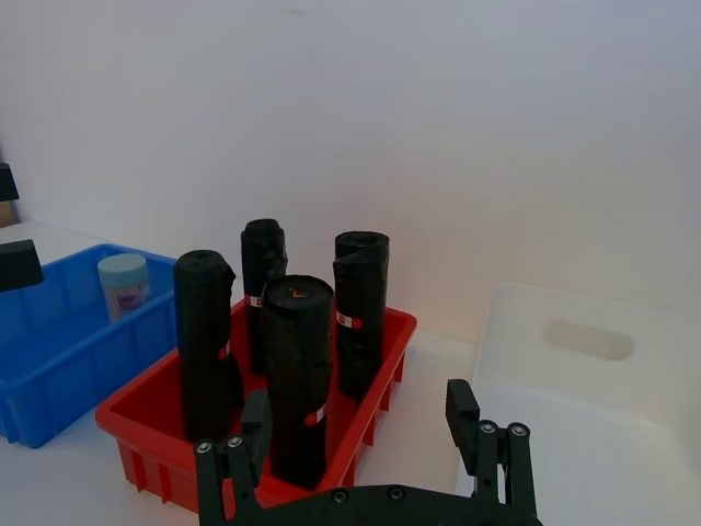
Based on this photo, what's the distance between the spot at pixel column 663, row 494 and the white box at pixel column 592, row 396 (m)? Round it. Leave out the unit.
0.10
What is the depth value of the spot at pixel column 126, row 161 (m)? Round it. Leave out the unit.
0.65
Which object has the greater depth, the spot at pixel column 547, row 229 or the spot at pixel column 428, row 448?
spot at pixel column 547, row 229
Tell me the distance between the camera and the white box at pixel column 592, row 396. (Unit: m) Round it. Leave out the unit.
0.42
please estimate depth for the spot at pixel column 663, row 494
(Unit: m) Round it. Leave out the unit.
0.34
